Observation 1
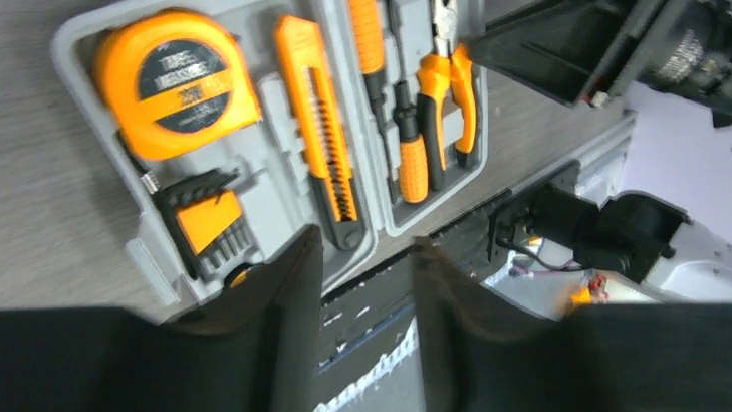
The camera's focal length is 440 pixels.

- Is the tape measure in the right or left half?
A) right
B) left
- B
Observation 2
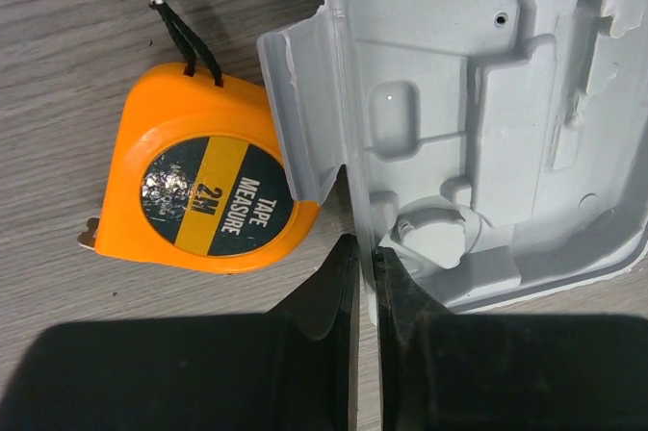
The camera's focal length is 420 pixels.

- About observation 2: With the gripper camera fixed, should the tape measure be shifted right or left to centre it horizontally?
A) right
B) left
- A
